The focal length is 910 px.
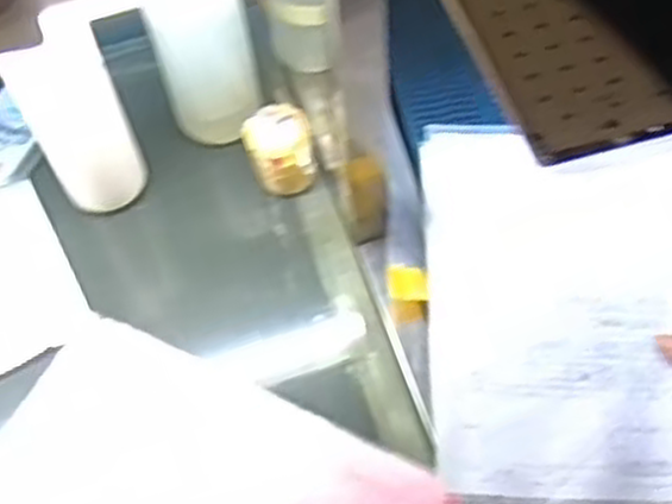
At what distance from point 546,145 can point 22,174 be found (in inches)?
21.02

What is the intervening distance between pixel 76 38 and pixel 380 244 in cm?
26.4

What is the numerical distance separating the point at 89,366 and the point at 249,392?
4.91 inches

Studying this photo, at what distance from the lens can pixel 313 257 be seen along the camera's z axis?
71.5 centimetres

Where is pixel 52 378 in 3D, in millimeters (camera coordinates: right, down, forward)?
(-211, 94, 674)

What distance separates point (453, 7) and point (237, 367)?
0.347 metres

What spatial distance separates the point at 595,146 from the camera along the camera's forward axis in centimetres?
35.9

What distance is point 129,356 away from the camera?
675 millimetres

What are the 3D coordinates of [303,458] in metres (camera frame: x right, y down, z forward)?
(-0.022, 0.141, 0.618)

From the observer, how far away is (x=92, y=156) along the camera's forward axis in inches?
27.19

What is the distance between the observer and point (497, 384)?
0.636 metres

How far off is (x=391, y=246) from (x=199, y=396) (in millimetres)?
183

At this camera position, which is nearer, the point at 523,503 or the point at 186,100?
the point at 523,503

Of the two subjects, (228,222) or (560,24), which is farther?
(228,222)

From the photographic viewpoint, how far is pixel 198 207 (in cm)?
87.1

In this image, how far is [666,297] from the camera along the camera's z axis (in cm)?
66.0

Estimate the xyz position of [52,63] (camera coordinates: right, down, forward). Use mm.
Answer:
(-199, -132, 637)

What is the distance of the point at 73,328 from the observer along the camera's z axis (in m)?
0.689

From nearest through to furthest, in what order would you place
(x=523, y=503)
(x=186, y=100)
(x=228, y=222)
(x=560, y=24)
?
1. (x=560, y=24)
2. (x=523, y=503)
3. (x=186, y=100)
4. (x=228, y=222)

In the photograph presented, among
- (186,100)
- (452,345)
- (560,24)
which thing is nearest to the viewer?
(560,24)

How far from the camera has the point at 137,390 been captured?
661mm

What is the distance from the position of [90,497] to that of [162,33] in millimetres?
344

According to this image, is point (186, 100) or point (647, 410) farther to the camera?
point (186, 100)
